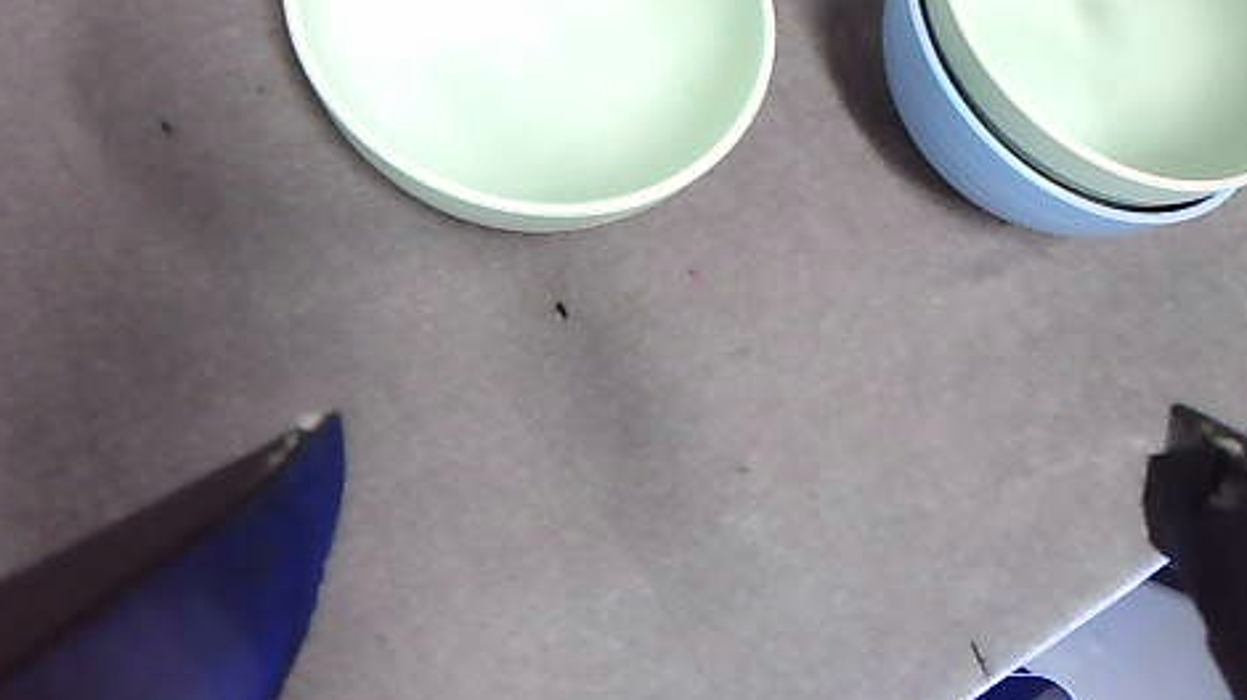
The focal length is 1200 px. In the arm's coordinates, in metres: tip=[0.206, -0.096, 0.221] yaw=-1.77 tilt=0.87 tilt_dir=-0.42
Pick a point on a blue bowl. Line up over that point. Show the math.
Blue bowl: at (972, 128)
Spot straight below the gripper: (557, 682)
Gap right in the image ≈ 0.108 m
Gap up in the image ≈ 0.152 m
Image right, in the arm's axes = (cos(yaw), sin(yaw)) = (cos(-1.77), sin(-1.77)) = (-0.198, -0.980)
Image up, in the arm's axes = (-sin(yaw), cos(yaw)) = (0.980, -0.198)
Move = gap right × image right + gap up × image up = 0.108 × (-0.198, -0.980) + 0.152 × (0.980, -0.198) = (0.128, -0.136) m
Goal = tip + move = (0.206, -0.096) + (0.128, -0.136) = (0.334, -0.232) m
Length of the move = √(0.128² + (-0.136)²) = 0.187 m
Lined up before the move (within 0.02 m)? 0.187 ≥ 0.02, so no
